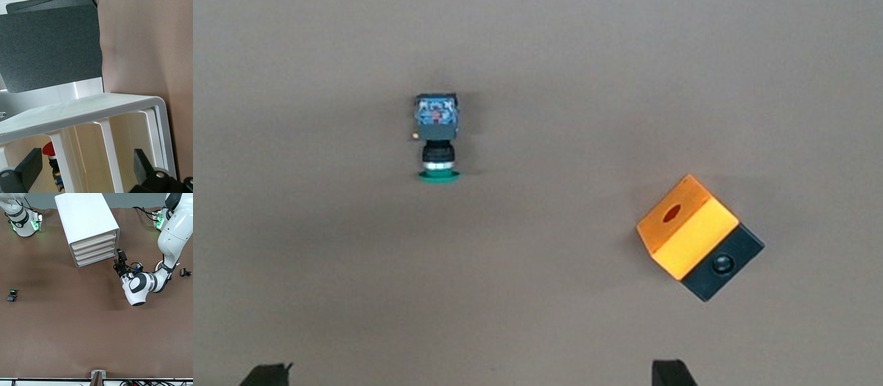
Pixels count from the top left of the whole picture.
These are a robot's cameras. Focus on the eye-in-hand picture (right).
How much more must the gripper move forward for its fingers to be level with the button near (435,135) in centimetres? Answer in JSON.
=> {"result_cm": 38.5}
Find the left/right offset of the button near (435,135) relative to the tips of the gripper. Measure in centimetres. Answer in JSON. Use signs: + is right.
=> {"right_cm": -5.2}
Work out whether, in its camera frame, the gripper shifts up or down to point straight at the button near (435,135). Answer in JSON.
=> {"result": "up"}
